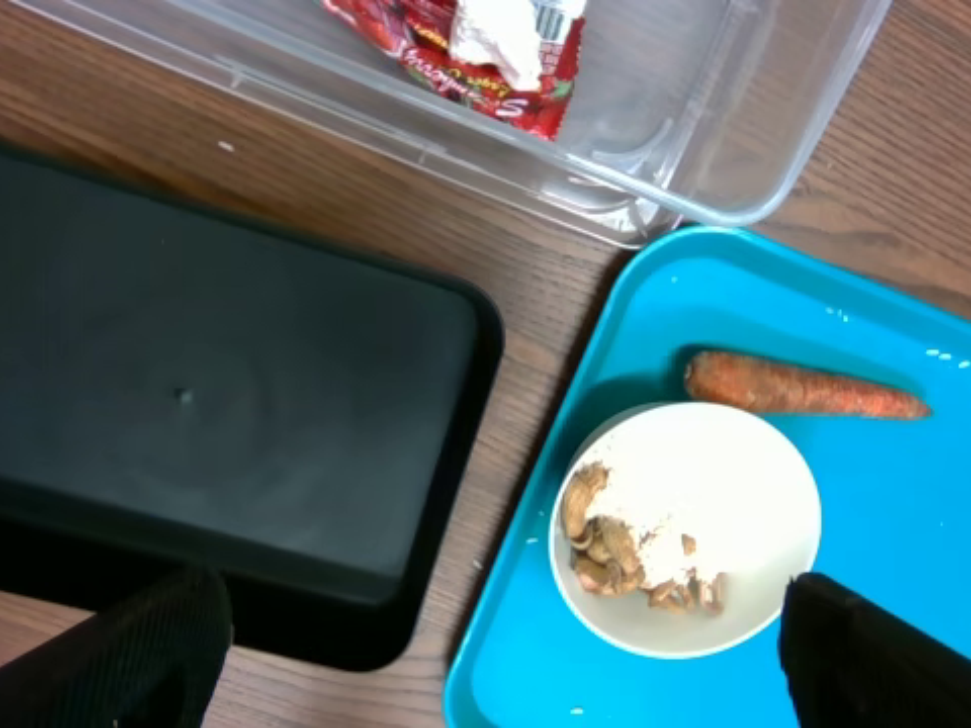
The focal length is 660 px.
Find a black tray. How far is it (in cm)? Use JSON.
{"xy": [53, 524], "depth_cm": 31.9}
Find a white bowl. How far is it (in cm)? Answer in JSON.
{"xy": [696, 441], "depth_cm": 30.6}
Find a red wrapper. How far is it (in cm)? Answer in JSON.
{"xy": [417, 37], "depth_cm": 24.8}
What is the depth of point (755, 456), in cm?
29.5
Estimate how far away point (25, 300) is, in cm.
29.6
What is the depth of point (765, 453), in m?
0.29
